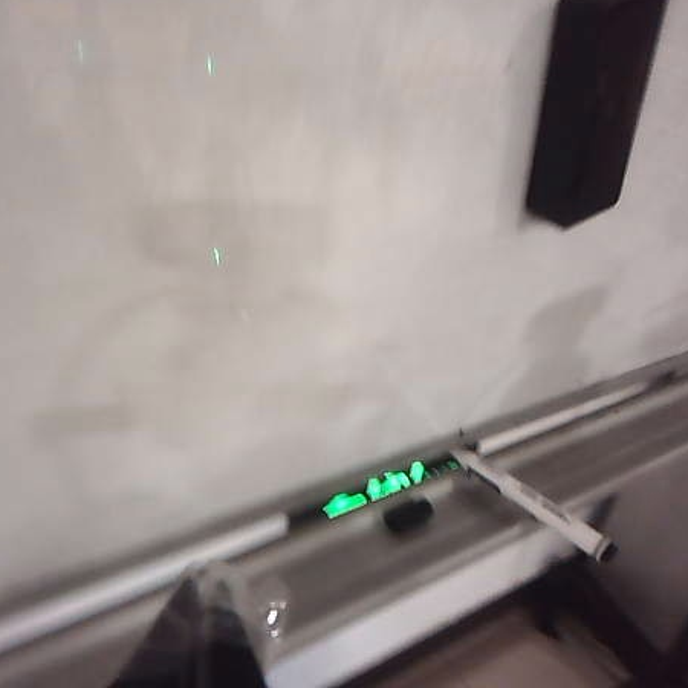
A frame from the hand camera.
What lateral and vertical jog brings the TCP onto the line toward the eraser @ column 595, row 100, in centimetres? 17 centimeters right, 1 centimeter up
Say whether the arm needs to shift left or right to align with the green glow @ column 376, row 493. right
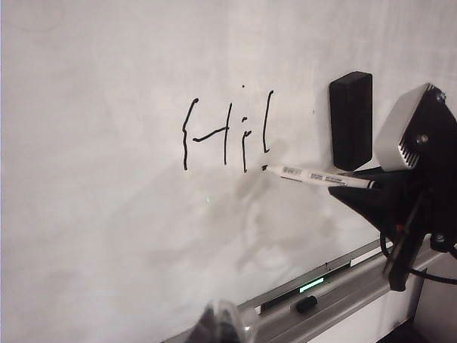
Say whether the arm needs to shift left or right to align with the eraser. right
